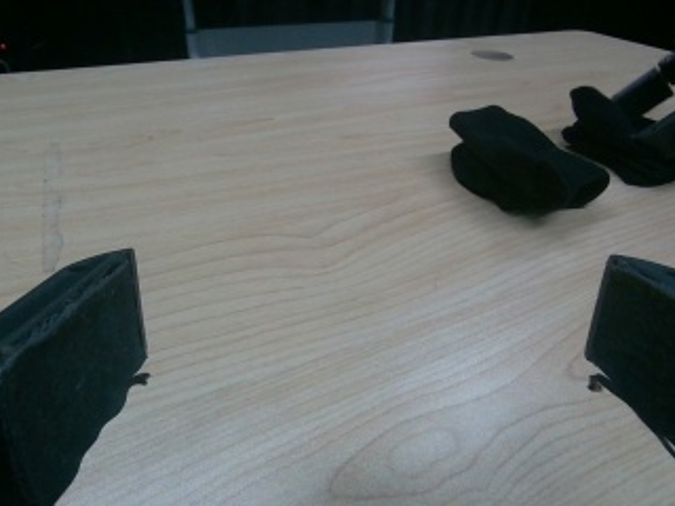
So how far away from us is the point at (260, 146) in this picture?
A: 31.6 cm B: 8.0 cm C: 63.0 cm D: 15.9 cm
A

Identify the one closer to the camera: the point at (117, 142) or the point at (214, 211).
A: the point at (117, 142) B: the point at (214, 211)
B

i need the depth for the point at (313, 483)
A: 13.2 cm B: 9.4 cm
A

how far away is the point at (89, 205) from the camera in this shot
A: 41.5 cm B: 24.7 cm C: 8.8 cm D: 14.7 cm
B

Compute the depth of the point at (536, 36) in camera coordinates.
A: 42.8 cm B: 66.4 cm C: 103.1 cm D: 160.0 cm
B

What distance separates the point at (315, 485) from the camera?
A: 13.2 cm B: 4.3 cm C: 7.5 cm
A

